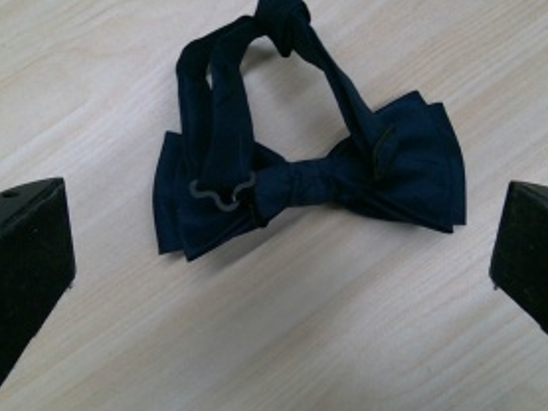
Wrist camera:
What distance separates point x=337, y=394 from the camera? roughly 16.2 centimeters
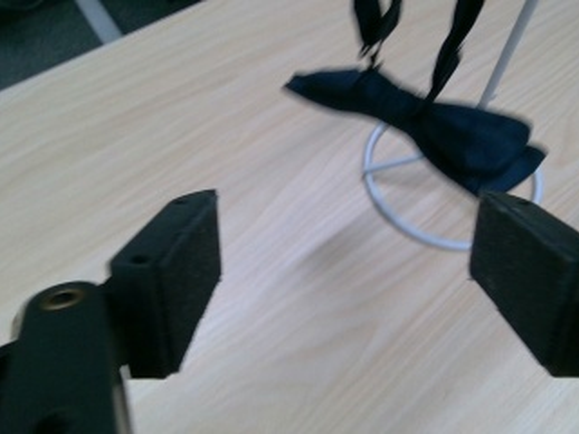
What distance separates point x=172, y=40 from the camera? roughly 39.7 centimeters
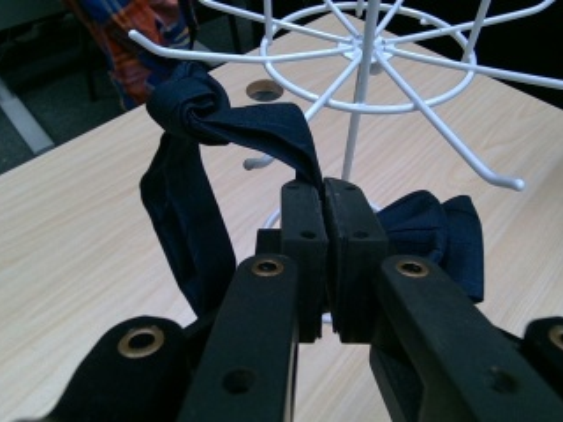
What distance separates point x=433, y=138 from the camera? roughly 44.7 centimeters
